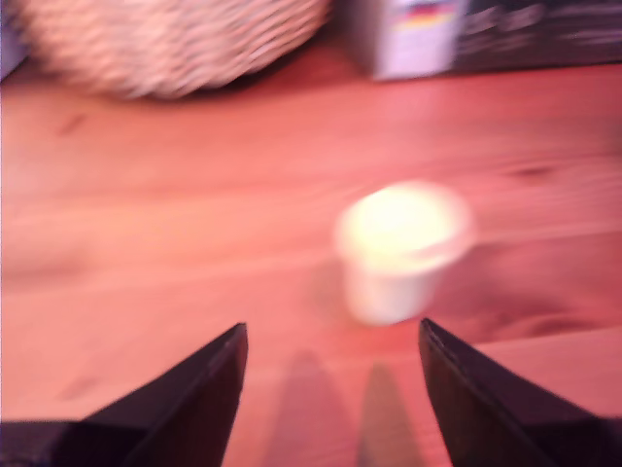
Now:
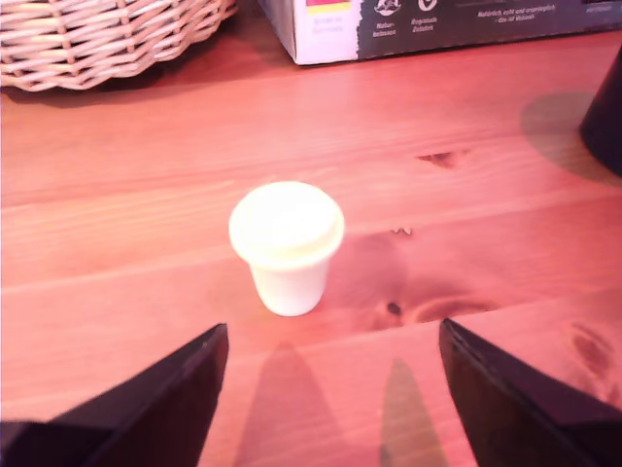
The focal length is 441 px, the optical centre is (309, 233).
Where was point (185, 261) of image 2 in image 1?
[279, 262]
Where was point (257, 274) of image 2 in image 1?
[363, 278]
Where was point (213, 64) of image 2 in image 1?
[296, 76]
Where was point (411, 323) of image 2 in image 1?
[511, 339]
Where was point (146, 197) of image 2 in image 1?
[240, 199]
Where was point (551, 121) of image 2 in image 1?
out of view
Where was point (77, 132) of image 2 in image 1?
[173, 137]
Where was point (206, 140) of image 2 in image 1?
[294, 148]
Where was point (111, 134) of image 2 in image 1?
[204, 140]
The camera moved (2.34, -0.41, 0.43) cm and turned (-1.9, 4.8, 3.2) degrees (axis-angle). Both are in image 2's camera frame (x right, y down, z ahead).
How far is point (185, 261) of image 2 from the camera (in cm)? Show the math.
Same point in image 1: (279, 262)
Lens distortion: small
Without the rotation = (279, 262) rotated by (1.9, -4.8, -3.2) degrees = (243, 250)
Disparity in x = 243 - 185 = 58 px
Pixels from centre = 243 - 309 = -66 px
Depth = (focal length · move right - pixels from centre · move ahead) / disparity = (441 · 2.34 - (-66) · 0.43) / 58 = (1031.94 - (-28.38)) / 58 = 1060.32 / 58 = 18.3 cm
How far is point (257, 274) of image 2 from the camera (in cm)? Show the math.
Same point in image 1: (363, 278)
Lens distortion: small
Without the rotation = (363, 278) rotated by (1.9, -4.8, -3.2) degrees = (328, 261)
Disparity in x = 328 - 257 = 71 px
Pixels from centre = 328 - 309 = 19 px
Depth = (focal length · move right - pixels from centre · move ahead) / disparity = (441 · 2.34 - 19 · 0.43) / 71 = (1031.94 - 8.17) / 71 = 1023.77 / 71 = 14.4 cm
